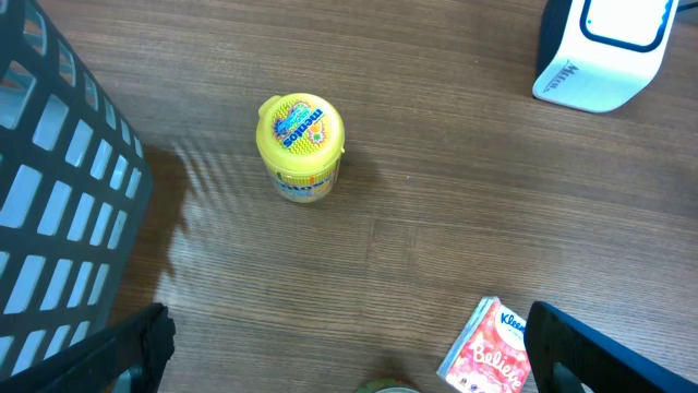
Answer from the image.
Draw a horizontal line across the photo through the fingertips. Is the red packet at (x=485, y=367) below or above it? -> below
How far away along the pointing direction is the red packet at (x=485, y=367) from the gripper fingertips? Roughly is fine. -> ~10cm
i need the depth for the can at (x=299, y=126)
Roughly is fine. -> ~22cm
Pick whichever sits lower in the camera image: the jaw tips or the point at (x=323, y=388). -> the point at (x=323, y=388)
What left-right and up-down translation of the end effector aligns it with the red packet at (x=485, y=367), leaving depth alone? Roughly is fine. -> right 10cm, down 15cm
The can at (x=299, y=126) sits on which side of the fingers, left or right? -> left
